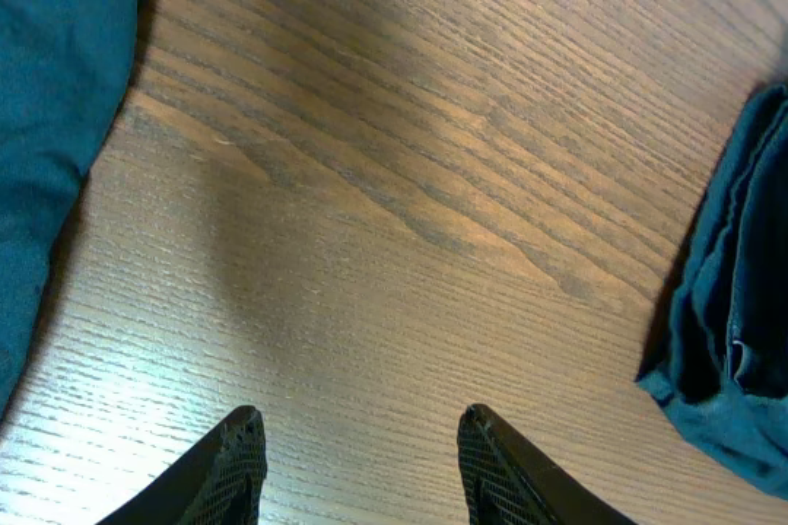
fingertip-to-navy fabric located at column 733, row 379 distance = 10.5 inches
